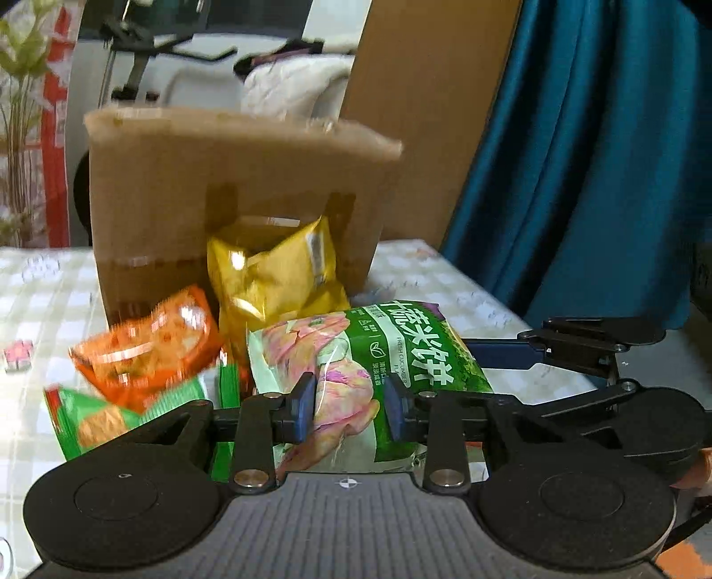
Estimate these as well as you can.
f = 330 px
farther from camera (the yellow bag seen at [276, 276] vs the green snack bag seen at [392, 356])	yellow bag
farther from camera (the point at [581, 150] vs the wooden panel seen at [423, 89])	wooden panel seen at [423, 89]
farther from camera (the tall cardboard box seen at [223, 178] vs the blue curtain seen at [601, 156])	blue curtain
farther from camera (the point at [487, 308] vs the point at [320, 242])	point at [487, 308]
